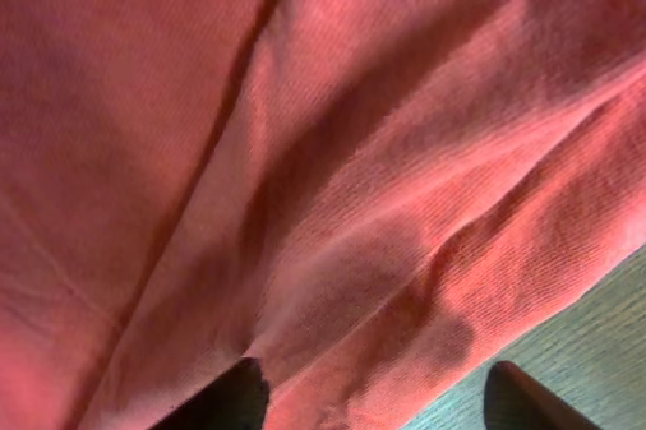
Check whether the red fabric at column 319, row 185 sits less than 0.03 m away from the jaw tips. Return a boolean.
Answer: false
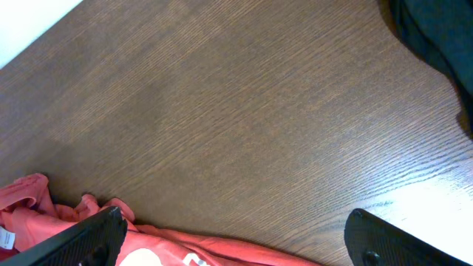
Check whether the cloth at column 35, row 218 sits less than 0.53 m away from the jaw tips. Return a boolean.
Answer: true
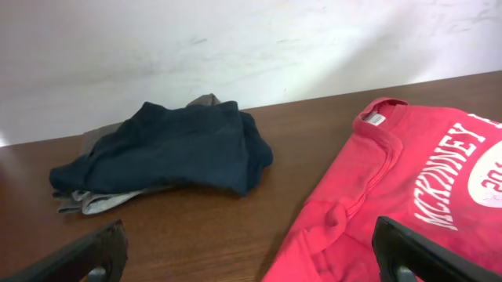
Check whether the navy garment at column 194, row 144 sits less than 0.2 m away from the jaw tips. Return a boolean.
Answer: false
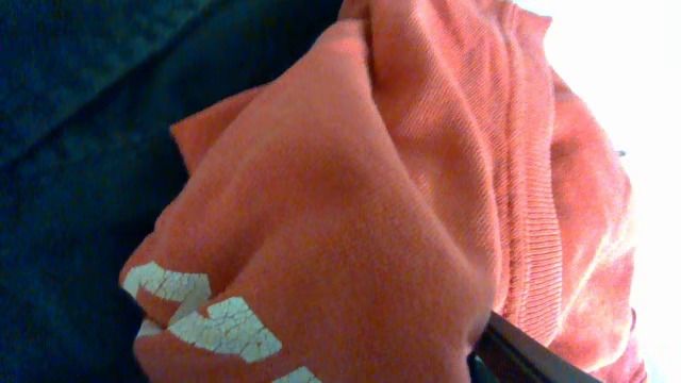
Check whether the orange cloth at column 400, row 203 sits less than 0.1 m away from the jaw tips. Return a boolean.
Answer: true
